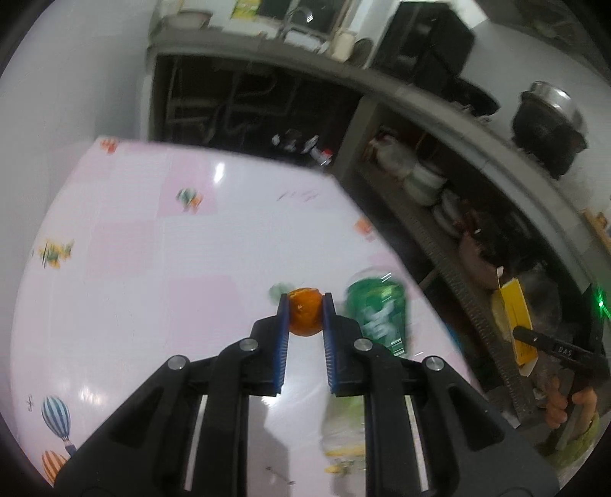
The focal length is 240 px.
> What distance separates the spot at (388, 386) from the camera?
That's 5.7 cm.
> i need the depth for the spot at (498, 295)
Around 57.3 cm.
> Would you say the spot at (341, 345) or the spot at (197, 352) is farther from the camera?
The spot at (197, 352), by depth.
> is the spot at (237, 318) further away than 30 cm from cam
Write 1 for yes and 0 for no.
0
